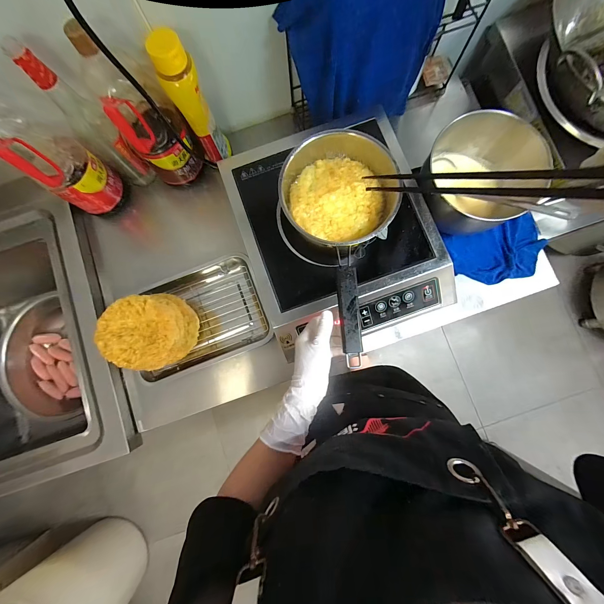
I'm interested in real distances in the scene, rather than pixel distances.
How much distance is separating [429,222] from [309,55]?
36.2 cm

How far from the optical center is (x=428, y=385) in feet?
4.274

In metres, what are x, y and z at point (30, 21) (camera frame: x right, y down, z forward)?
(-0.395, -0.408, 0.387)

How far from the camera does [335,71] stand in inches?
18.59

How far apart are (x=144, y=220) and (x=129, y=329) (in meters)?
0.365

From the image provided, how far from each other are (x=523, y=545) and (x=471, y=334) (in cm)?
129.7

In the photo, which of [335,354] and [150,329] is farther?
[150,329]

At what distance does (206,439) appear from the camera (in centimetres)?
140.4

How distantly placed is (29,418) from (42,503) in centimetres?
69.9

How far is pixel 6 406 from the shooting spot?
0.821 metres

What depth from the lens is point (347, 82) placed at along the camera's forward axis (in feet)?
1.660

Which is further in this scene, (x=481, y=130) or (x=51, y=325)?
(x=51, y=325)

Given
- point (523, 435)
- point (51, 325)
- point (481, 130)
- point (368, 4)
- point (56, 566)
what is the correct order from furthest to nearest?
point (523, 435) → point (56, 566) → point (51, 325) → point (481, 130) → point (368, 4)

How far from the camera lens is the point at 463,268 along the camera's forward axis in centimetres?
58.8

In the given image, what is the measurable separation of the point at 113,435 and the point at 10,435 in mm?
586

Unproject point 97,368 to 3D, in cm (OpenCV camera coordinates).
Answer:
(-43.7, 14.1, 56.7)

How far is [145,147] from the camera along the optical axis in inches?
19.90

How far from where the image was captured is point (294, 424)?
0.344 metres

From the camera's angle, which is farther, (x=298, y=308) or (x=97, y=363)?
(x=97, y=363)

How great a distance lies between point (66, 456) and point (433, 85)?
1.136m

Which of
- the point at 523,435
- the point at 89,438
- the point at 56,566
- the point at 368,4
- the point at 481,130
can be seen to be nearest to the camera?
the point at 368,4

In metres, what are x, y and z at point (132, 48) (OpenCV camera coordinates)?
(-0.269, -0.403, 0.423)

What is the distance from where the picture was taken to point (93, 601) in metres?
0.985
